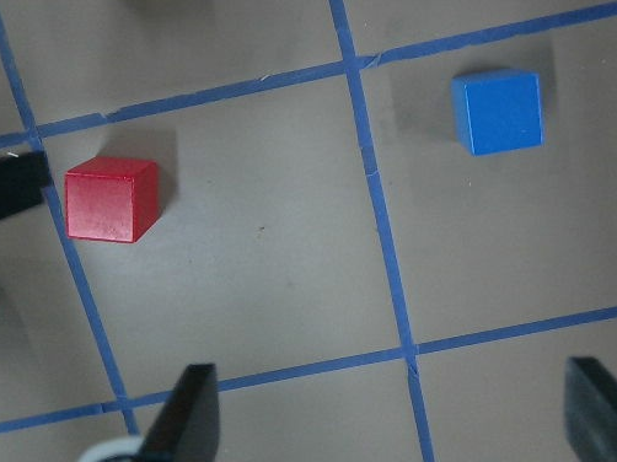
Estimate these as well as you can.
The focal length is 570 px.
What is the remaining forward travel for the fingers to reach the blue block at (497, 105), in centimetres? 21.8
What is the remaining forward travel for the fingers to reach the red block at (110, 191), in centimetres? 22.6
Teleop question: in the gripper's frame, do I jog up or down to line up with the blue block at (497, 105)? up
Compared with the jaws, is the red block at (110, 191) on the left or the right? left
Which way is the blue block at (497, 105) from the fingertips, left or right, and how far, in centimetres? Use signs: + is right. 8.5
